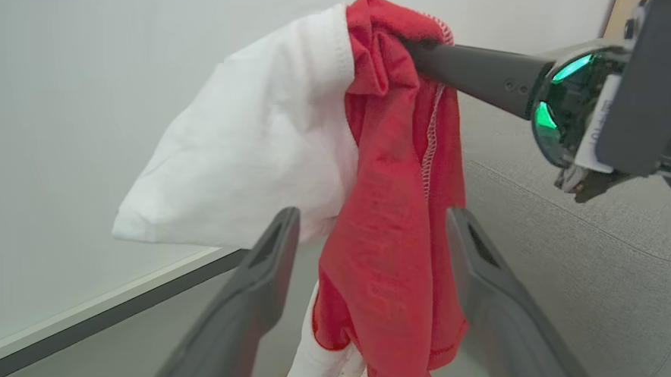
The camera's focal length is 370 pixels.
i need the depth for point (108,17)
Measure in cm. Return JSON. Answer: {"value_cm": 46.8}
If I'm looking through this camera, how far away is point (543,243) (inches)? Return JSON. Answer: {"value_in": 16.8}
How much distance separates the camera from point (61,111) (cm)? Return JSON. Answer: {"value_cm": 48.1}
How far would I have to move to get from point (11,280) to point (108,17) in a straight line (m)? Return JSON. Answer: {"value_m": 0.382}
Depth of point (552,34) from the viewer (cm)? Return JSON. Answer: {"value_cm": 109.4}
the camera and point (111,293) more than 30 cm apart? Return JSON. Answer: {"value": true}
